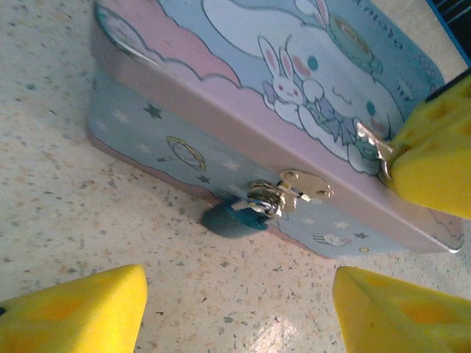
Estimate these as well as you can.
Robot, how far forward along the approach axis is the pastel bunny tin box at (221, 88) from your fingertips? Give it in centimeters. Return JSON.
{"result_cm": 2.2}
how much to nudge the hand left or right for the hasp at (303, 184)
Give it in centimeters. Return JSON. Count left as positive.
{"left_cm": -2.4}
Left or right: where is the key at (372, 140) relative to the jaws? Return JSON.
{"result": "right"}
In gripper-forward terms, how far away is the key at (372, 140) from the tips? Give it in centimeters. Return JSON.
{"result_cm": 3.9}
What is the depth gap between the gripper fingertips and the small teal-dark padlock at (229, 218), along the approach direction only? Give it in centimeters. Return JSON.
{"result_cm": 4.3}
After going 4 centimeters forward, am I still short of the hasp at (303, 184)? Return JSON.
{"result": false}
